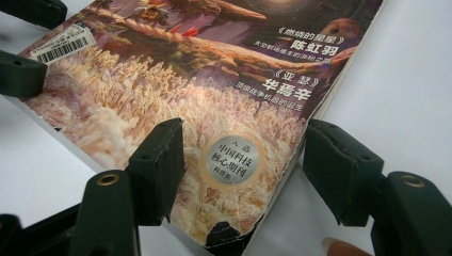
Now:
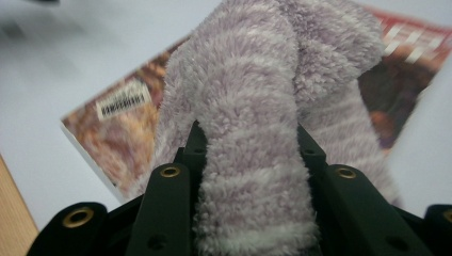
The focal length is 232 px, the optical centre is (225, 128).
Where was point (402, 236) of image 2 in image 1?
on the gripper
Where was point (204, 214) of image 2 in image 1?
out of view
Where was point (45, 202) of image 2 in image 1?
out of view
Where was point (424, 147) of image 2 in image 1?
[450, 105]
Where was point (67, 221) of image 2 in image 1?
on the gripper
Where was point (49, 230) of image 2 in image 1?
on the gripper
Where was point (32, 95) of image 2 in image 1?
out of view
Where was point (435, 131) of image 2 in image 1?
out of view
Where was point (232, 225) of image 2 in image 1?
out of view
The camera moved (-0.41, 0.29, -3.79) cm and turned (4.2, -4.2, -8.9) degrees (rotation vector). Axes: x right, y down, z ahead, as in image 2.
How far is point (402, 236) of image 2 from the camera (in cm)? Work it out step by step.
Match in image 1: it moves with the camera, so can't triangulate
Depth ≈ 4.7 cm
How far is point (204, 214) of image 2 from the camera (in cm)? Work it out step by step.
Match in image 1: out of view, so can't triangulate
Depth ≈ 6.6 cm
